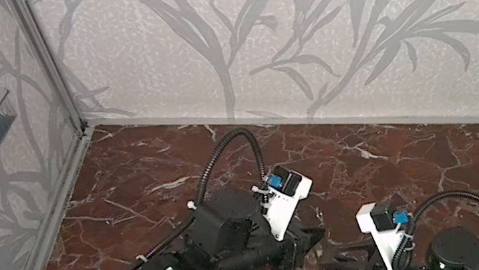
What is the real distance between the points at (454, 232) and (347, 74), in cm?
66.2
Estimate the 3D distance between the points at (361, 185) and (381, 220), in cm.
49.4
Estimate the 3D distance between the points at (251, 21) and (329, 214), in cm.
45.2
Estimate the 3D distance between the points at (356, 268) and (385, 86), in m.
0.671
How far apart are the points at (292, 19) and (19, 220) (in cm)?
72.0
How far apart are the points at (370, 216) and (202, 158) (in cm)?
62.6
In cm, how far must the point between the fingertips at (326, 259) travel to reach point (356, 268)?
7.5
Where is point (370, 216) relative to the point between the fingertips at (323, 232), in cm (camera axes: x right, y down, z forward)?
5.6, -3.5, -9.7
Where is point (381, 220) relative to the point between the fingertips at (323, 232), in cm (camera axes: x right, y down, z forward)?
6.9, -3.1, -10.6
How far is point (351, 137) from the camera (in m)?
1.220
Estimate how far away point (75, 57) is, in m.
1.130
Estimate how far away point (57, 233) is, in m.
1.049
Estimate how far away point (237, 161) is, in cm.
116.4
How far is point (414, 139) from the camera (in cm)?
122.1
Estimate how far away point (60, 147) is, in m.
1.218
